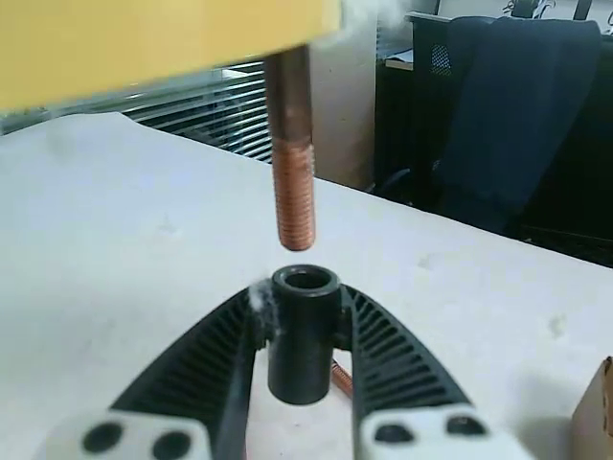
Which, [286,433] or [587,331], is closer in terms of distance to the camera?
[286,433]

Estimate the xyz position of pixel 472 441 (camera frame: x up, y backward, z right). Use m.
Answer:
(-0.036, -0.073, 0.026)

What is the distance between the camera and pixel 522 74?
1.453ft

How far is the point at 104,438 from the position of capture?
7.2 centimetres

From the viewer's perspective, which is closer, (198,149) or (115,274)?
(115,274)

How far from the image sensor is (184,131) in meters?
0.98

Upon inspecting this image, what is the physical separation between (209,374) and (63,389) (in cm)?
21.2

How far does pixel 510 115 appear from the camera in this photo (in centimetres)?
45.5

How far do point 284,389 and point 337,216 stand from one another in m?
0.35

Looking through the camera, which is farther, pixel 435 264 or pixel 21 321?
pixel 435 264

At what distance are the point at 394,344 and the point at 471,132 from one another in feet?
1.42

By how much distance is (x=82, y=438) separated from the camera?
0.07 meters

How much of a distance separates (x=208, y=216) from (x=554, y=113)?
1.216 feet

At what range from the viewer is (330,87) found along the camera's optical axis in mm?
1311

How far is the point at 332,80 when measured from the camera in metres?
1.31

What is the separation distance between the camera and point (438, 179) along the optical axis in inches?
20.45

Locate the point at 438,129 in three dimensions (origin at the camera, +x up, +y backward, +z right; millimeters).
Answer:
(134, -578, 164)

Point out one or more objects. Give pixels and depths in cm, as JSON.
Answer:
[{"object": "black sleeve", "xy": [305, 331], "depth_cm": 11.6}]
